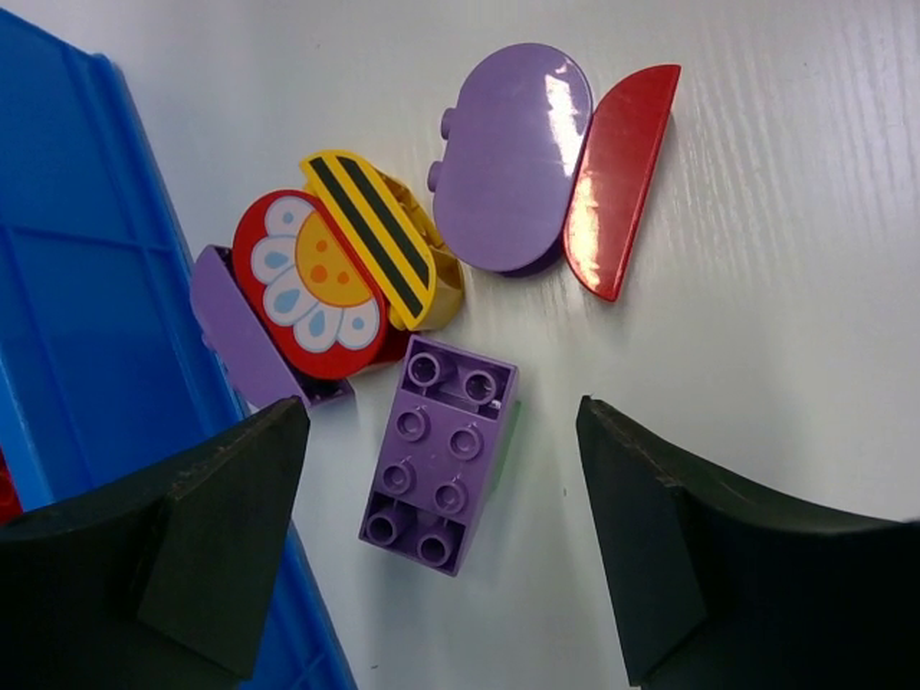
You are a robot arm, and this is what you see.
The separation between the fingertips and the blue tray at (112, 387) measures 10 centimeters.
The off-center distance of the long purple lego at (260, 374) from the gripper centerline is 6 centimeters to the left.
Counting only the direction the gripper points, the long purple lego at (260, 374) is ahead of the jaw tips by 3 centimeters.
